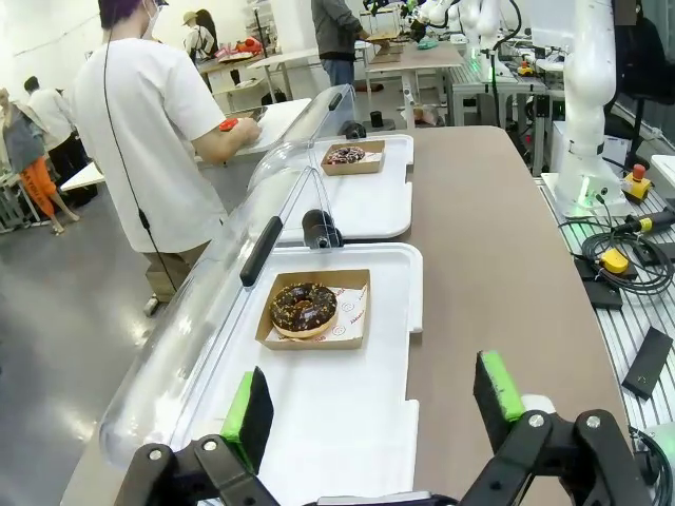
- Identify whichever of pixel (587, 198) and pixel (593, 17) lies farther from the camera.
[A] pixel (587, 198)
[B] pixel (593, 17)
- [A]
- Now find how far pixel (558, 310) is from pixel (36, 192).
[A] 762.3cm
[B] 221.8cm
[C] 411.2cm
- [C]
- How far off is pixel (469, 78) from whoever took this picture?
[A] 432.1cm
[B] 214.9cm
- [B]
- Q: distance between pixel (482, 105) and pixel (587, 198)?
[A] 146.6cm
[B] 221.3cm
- [B]
